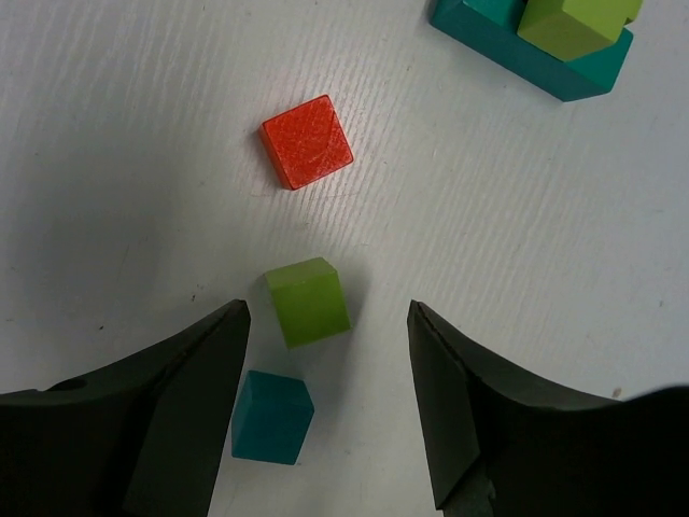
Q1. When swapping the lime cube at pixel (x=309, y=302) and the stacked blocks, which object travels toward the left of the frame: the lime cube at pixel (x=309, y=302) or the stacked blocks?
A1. The stacked blocks.

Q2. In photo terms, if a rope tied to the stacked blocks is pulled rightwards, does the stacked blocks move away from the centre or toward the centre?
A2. Away from the centre.

